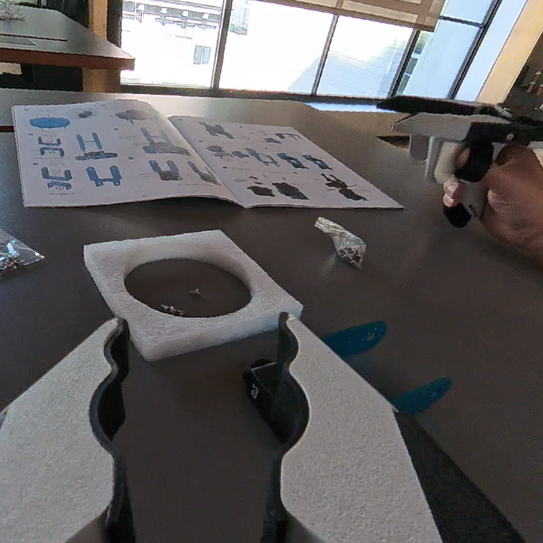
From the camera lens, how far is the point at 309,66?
4.833 metres

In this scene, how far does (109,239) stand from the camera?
1.130ft

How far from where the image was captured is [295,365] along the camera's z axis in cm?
10.7

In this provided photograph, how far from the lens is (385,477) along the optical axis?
75 mm

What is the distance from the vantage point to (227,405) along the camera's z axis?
0.228 m

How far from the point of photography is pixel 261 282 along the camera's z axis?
323 mm

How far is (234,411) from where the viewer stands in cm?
22.5

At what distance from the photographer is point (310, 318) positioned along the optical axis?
0.321 metres

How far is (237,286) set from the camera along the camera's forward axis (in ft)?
1.093
